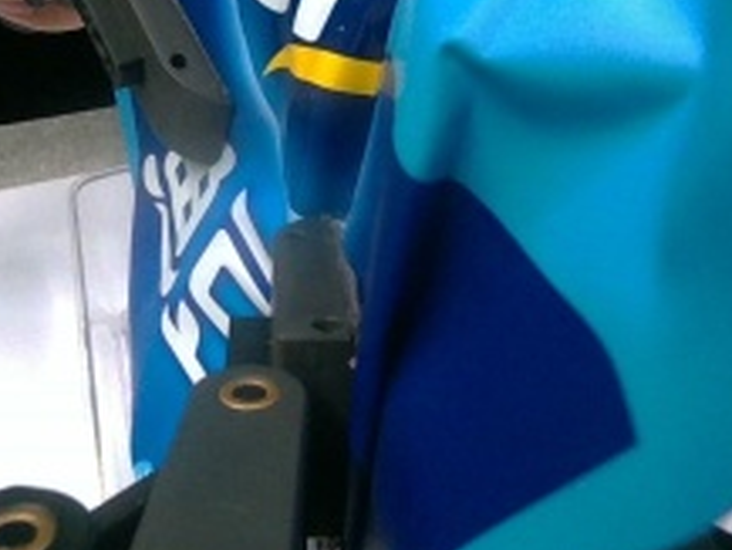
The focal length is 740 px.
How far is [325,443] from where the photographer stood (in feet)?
0.29

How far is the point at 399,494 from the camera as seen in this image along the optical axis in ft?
0.24

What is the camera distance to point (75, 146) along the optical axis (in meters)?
1.38

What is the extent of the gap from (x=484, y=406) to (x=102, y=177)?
1.188 feet

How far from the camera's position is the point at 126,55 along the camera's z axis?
0.462ft

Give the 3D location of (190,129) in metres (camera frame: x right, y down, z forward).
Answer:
(-0.035, -0.029, 0.141)

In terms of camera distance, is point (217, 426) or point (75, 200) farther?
point (75, 200)

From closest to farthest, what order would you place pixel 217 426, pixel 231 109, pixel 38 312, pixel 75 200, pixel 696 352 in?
pixel 696 352, pixel 217 426, pixel 231 109, pixel 38 312, pixel 75 200

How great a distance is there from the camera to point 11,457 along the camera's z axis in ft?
0.89

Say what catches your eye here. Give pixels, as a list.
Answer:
- pouch (635, 109)

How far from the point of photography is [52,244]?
348 mm

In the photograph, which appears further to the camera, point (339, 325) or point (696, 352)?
point (339, 325)

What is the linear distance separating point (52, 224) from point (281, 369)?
313mm

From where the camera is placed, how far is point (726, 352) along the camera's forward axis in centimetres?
4.4

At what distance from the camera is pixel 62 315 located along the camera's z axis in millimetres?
318

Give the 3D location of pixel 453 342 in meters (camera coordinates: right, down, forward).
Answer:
(0.007, 0.006, 0.063)

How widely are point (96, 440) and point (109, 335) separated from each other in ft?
0.17
